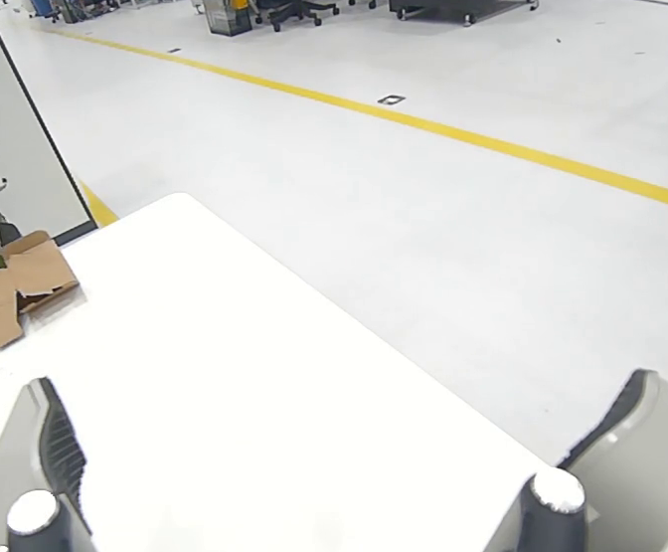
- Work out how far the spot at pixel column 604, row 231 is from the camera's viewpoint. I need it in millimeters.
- 1597 mm
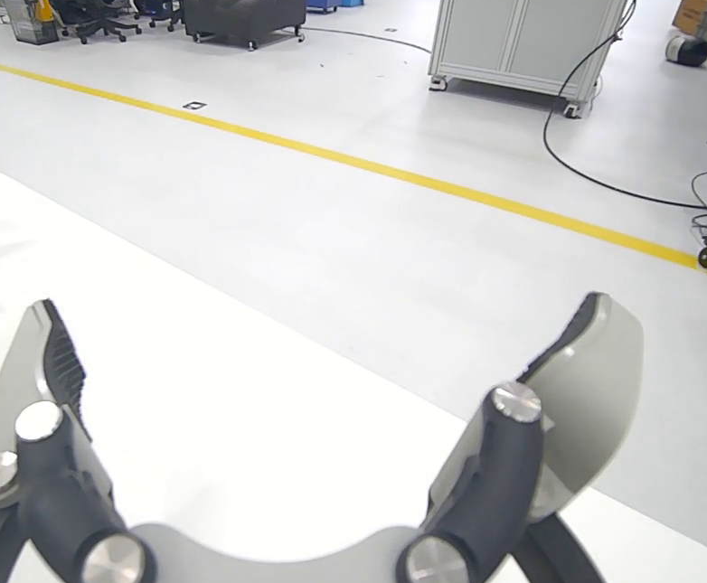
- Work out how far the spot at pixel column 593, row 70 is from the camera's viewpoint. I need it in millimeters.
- 2586 mm
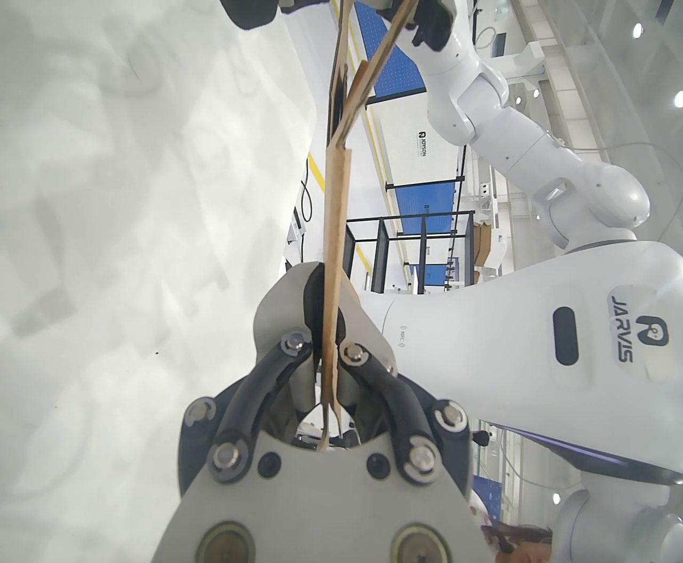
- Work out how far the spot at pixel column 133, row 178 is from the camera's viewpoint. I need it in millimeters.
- 215 mm
